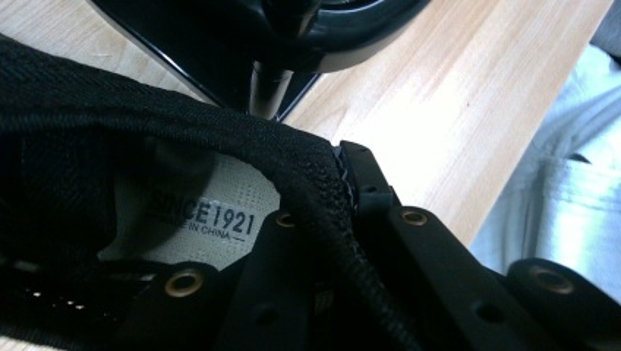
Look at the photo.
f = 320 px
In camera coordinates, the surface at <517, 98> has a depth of two hundred thirty-five millimetres.
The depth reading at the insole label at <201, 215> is one hundred forty-two millimetres.
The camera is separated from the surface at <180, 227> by one hundred forty-two millimetres.
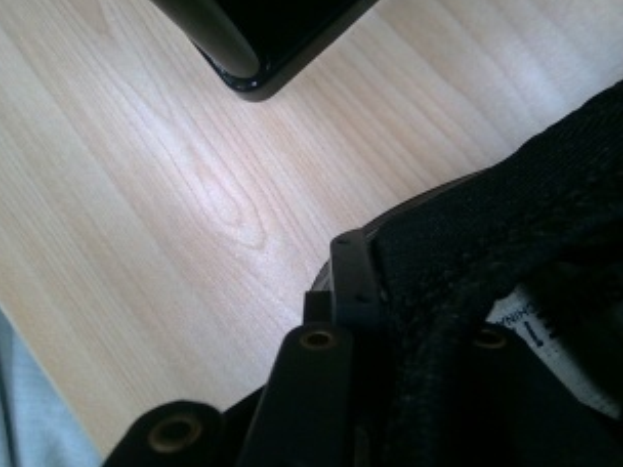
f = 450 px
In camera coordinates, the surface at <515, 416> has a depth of fifty-five millimetres.
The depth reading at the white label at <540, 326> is one hundred fifty-seven millimetres.
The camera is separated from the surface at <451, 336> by seventy millimetres.
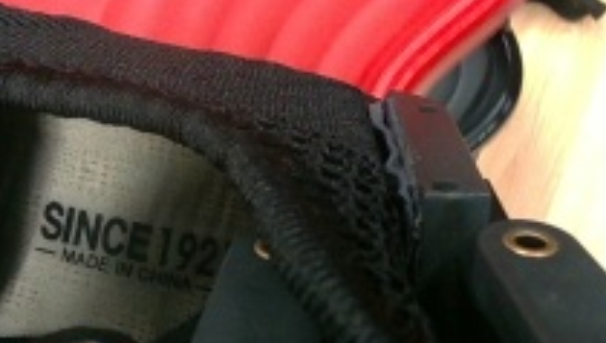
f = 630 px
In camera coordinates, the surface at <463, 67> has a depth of four hundred eighteen millimetres.
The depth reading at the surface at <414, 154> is ninety-four millimetres.
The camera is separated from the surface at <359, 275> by seventy-two millimetres.
